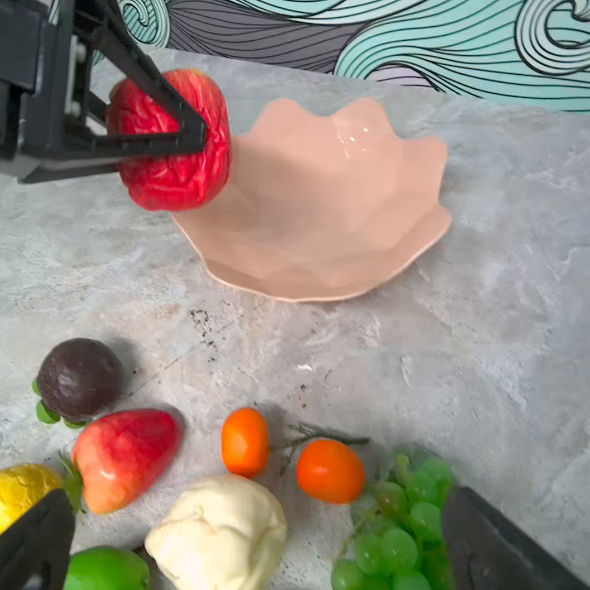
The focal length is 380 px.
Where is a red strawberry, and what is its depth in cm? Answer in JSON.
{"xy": [125, 456], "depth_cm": 24.4}
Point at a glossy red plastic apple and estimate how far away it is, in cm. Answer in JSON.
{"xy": [169, 188], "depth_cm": 20.3}
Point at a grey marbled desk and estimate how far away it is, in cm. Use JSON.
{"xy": [576, 369], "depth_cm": 28.3}
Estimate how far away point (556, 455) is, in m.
0.25
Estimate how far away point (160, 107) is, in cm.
18.6
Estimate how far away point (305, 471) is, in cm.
23.7
